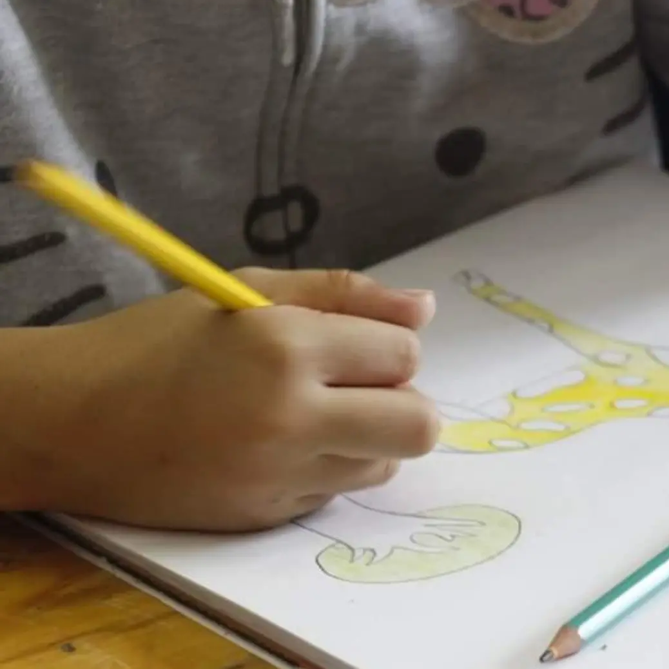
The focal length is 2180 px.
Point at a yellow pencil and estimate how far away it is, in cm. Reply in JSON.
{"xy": [138, 234], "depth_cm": 65.7}
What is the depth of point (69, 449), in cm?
71.3
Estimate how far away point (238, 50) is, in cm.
85.5
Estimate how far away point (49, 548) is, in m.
0.729
